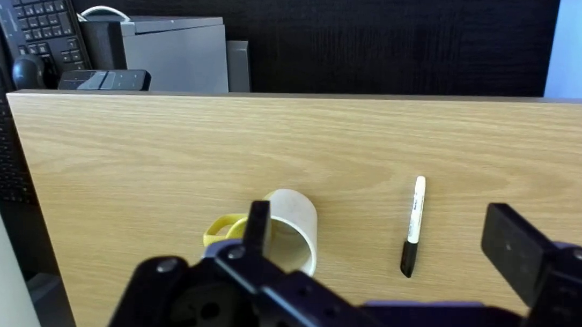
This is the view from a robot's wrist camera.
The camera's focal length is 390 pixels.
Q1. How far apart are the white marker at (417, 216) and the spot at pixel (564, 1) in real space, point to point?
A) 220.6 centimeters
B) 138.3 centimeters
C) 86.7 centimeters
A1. C)

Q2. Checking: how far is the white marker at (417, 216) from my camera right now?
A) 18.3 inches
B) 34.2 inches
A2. A)

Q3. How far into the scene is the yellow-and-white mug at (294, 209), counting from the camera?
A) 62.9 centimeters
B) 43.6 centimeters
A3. B)

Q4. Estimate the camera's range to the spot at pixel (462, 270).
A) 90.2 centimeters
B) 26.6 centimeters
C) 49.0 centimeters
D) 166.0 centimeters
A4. C)

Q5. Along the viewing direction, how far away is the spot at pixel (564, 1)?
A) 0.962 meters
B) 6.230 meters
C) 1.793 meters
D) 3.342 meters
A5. A)

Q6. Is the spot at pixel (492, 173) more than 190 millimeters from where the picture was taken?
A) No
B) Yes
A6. B)

